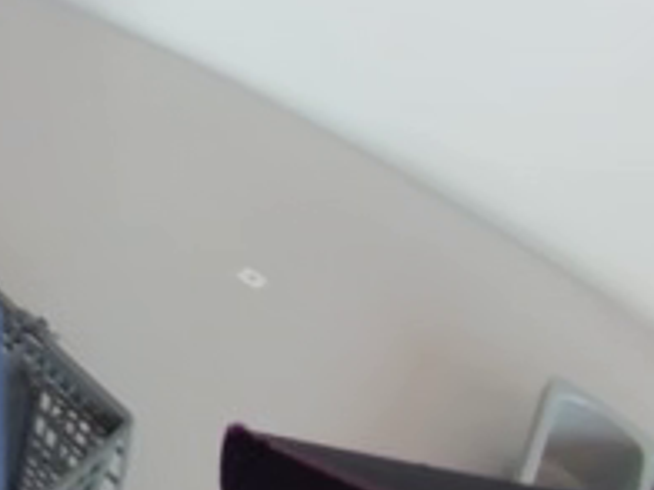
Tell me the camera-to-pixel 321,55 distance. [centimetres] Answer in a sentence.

Pixel 321,55 lies at roughly 75.3 cm from the camera.

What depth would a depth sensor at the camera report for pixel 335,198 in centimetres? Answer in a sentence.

In camera coordinates, pixel 335,198 has a depth of 67.2 cm.

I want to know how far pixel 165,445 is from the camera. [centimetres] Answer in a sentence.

Pixel 165,445 is at a depth of 40.0 cm.

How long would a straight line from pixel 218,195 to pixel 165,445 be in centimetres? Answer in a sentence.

The segment joining pixel 218,195 and pixel 165,445 has a length of 25.9 cm.

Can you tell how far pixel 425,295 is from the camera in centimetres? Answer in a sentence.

The camera sees pixel 425,295 at a depth of 60.5 cm.

